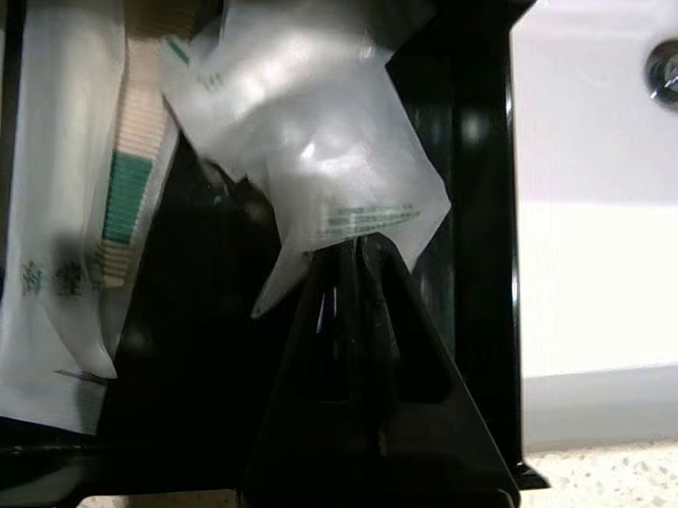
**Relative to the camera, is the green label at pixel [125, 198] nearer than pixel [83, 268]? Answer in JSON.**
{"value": false}

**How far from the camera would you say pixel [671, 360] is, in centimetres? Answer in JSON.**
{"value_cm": 34.5}

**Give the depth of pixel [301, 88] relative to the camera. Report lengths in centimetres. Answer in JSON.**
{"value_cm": 15.7}

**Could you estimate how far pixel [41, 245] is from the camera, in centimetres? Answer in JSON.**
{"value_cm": 13.4}

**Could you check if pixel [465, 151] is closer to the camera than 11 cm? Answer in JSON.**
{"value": false}

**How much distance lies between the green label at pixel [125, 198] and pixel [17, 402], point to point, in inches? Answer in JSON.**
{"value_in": 2.9}

